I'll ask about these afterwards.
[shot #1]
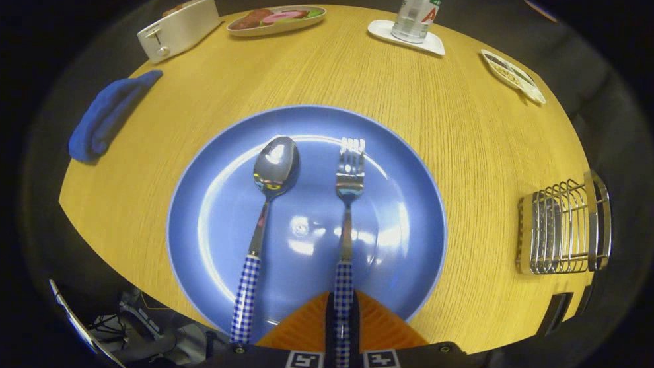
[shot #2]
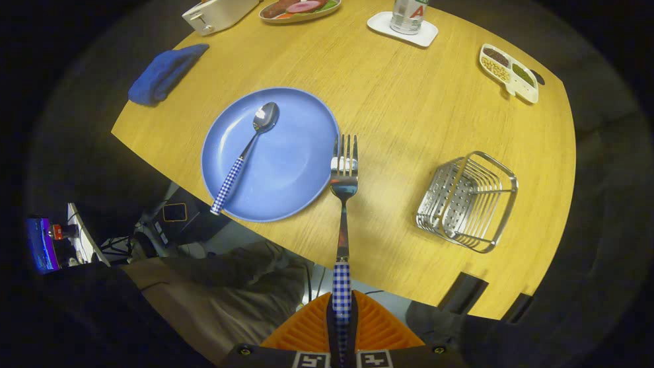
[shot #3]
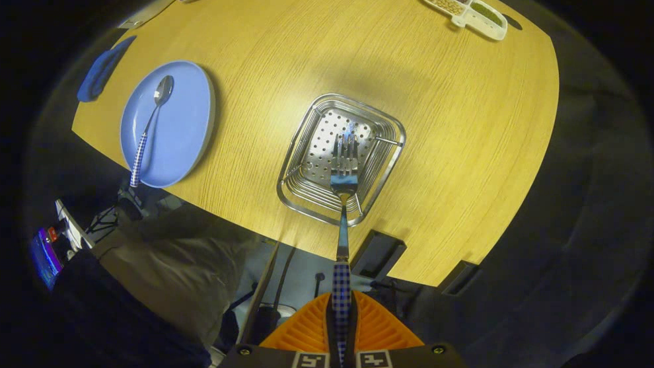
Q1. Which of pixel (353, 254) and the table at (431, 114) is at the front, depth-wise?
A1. Between pixel (353, 254) and the table at (431, 114), the lens is nearest to the table at (431, 114).

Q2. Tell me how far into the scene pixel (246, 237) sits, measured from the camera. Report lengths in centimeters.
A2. In camera coordinates, pixel (246, 237) has a depth of 58.4 cm.

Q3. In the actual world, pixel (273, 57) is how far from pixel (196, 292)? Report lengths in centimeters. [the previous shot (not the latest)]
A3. A string stretched from pixel (273, 57) to pixel (196, 292) would measure 47.0 cm.

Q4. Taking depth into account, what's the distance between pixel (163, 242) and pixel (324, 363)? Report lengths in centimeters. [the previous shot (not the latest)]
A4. Measured point to point, pixel (163, 242) and pixel (324, 363) are 101.6 cm apart.

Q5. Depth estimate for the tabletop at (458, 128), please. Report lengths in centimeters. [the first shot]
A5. The photo places the tabletop at (458, 128) at a depth of 20.8 cm.

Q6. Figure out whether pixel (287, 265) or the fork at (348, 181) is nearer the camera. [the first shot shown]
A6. Of the fork at (348, 181) and pixel (287, 265), the shallower in depth is pixel (287, 265).

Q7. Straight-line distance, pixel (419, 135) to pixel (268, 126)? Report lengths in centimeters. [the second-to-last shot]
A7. As the crow flies, pixel (419, 135) to pixel (268, 126) is 21.6 cm.

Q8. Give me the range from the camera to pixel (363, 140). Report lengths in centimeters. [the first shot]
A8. Pixel (363, 140) is at a depth of 18.0 cm.

